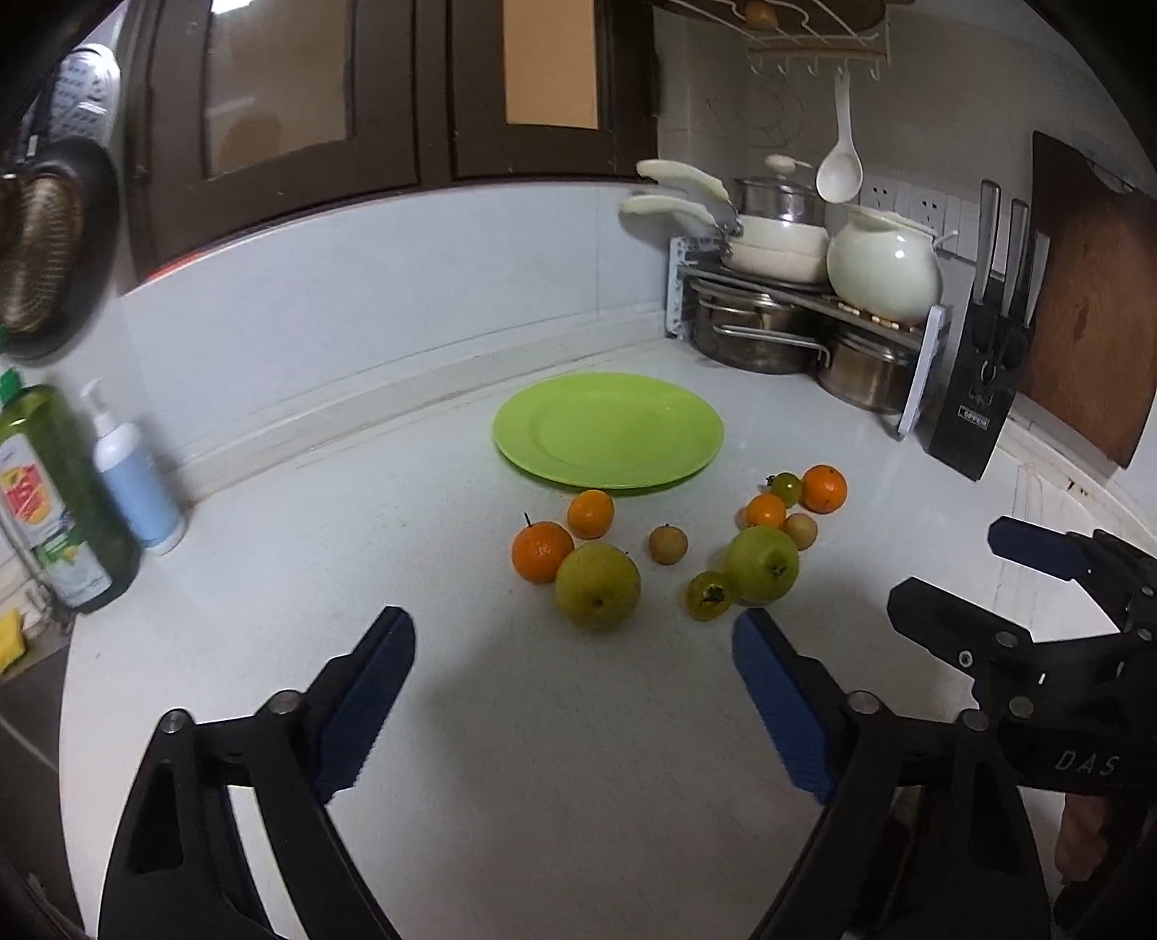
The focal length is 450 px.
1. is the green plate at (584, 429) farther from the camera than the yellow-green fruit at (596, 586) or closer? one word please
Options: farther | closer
farther
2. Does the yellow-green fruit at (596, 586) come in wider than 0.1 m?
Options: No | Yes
No
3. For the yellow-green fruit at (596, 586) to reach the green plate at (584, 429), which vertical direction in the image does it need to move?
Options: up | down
up
